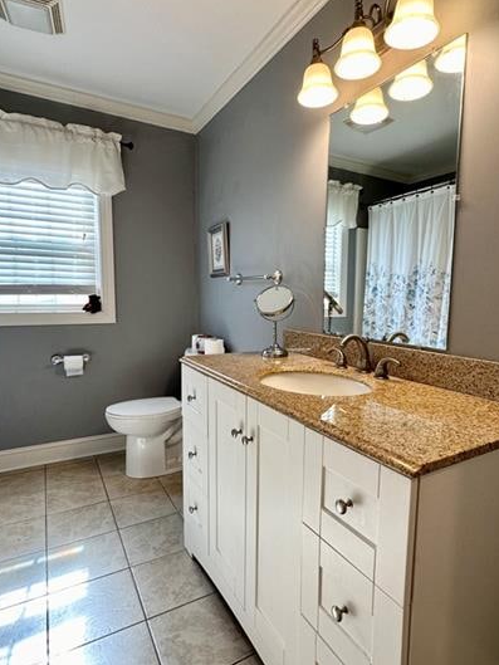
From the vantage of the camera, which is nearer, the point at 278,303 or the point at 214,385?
the point at 214,385

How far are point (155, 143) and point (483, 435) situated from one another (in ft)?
9.05

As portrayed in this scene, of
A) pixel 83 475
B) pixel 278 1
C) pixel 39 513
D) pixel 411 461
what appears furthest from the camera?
pixel 83 475

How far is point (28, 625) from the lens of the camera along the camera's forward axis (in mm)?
1377

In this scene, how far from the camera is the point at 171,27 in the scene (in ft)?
5.92

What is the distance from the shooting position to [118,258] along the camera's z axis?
268cm

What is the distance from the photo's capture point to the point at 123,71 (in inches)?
86.1

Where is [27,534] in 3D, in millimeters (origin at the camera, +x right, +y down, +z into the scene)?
(-1061, 977, 1889)

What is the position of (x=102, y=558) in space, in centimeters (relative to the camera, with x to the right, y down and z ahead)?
(-64, 100, 170)

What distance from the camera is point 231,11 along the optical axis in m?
1.70

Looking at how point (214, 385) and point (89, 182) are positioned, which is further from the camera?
point (89, 182)

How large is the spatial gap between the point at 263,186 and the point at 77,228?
133cm

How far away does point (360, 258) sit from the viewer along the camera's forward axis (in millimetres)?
1452

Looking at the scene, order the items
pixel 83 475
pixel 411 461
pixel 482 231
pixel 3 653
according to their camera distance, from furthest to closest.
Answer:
pixel 83 475, pixel 3 653, pixel 482 231, pixel 411 461

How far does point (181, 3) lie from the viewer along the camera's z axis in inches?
65.0

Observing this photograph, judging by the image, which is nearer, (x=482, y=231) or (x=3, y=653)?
(x=482, y=231)

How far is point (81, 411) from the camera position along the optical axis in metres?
2.69

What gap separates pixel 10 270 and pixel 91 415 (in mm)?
1067

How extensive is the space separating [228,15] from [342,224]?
111 centimetres

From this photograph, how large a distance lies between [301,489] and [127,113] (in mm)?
2680

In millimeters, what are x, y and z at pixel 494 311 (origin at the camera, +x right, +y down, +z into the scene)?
(668, -57, 987)

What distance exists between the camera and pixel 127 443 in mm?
2463

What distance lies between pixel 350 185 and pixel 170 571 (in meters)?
1.74
